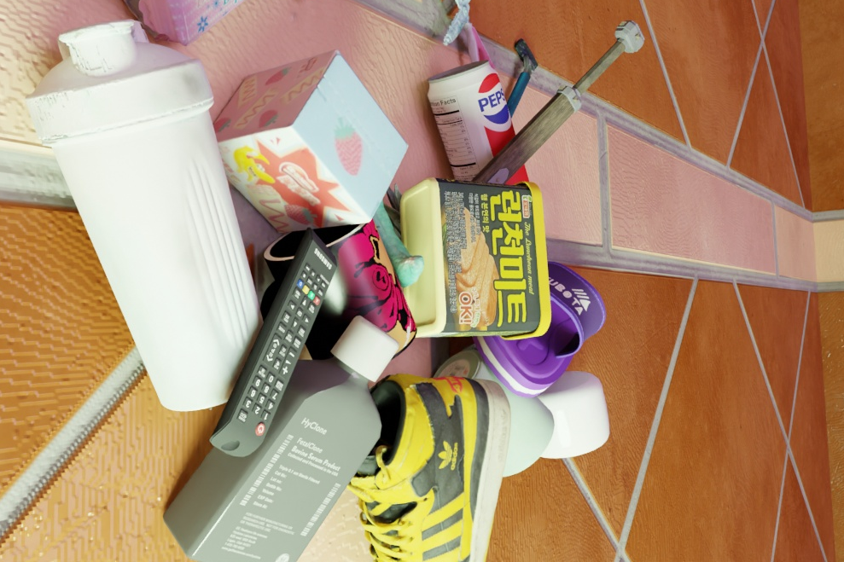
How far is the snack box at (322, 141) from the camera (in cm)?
55.1
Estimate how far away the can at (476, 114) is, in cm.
76.2
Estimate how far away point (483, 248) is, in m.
0.612
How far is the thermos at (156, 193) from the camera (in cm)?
45.9
